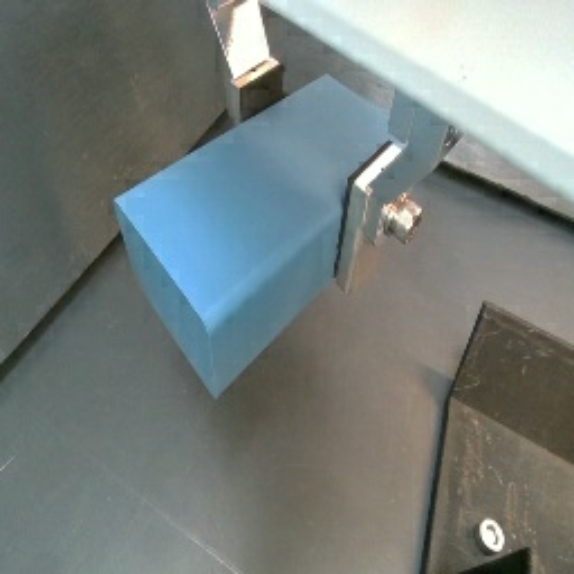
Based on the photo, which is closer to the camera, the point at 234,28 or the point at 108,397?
the point at 234,28

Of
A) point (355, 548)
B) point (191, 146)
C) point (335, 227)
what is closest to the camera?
point (335, 227)

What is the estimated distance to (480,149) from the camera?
0.265 meters

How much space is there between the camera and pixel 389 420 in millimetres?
181

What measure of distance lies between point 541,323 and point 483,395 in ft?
0.250

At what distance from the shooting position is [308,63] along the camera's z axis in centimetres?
29.6

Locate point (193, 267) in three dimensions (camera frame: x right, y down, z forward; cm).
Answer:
(-2.7, -0.5, 10.9)

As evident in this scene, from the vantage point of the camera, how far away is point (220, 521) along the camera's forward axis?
15.4 centimetres

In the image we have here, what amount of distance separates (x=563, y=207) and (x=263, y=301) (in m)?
0.257

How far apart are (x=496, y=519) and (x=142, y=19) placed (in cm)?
29.9

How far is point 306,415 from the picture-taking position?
179 millimetres

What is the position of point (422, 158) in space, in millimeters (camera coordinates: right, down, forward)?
(43, -29, 104)

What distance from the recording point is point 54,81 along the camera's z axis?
19.6 cm

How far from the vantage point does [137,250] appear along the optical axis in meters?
0.124

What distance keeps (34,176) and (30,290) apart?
46 mm

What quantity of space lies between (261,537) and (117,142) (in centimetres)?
19.1

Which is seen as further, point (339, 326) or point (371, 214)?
point (339, 326)

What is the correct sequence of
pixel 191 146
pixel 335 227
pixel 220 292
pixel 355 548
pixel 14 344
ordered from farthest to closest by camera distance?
pixel 191 146 → pixel 14 344 → pixel 355 548 → pixel 335 227 → pixel 220 292

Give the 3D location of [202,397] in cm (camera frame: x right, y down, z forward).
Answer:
(-4.0, 4.2, 18.0)

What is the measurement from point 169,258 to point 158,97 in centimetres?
16.9

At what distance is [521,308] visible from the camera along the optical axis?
0.727 ft

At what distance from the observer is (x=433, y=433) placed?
179 millimetres

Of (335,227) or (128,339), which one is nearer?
(335,227)
